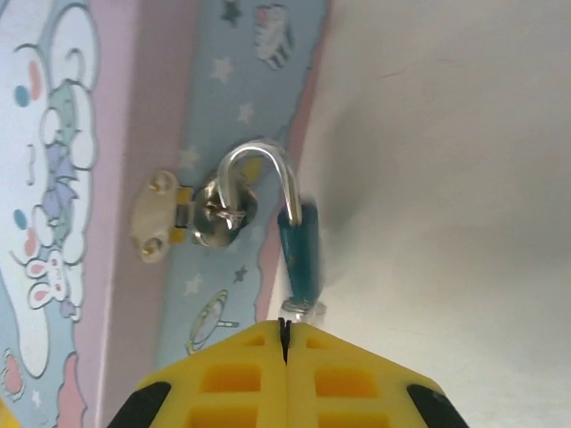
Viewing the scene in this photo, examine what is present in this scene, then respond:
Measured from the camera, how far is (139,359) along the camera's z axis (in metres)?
0.102

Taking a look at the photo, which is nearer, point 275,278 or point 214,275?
point 214,275

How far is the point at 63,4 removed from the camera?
0.083m

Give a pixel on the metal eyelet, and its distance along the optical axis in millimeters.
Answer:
(214, 216), 106 millimeters

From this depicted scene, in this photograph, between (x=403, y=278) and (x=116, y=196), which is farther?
(x=403, y=278)

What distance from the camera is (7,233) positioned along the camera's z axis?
4.57 inches

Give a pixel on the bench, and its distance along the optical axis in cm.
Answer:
(457, 171), 11.0 cm

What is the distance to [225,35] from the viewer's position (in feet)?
0.307

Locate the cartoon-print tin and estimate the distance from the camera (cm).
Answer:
[132,123], 8.0 cm

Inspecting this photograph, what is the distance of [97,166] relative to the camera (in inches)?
3.34

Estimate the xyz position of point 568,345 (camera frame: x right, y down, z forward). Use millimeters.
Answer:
(75, 35, 99)

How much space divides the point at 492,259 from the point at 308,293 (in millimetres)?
55

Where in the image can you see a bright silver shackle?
(288, 189)

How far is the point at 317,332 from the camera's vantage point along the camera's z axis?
8.5 cm

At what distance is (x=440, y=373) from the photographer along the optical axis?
0.119 meters

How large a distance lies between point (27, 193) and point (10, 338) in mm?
56

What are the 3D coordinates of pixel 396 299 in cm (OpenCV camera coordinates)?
(3.7, 2.9, 12.5)

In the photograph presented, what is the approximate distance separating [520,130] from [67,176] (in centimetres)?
11.9

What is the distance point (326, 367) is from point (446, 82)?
0.286 feet

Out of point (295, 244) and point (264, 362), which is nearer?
point (264, 362)

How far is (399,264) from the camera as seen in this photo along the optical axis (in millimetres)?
123

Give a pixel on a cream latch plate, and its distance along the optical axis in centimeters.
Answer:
[156, 216], 9.3 centimeters
